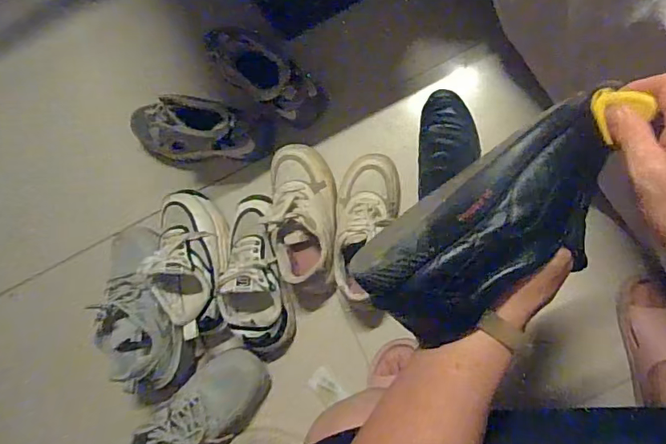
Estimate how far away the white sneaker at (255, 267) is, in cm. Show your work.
Edges: (239, 201), (275, 359)
Real span across the view ≈ 26.3 cm
Apparent span = √((275 - 239)² + (359 - 201)²) = 162 px
Focal length ≈ 480 px
Distance from the camera = focal length · real span / apparent span = 480 · 26.3 / 162 = 77.9 cm
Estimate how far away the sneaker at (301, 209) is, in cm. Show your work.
Edges: (306, 145), (298, 287)
Real span across the view ≈ 23.5 cm
Apparent span = √((306 - 298)² + (287 - 145)²) = 142 px
Distance from the camera = focal length · real span / apparent span = 480 · 23.5 / 142 = 79.4 cm
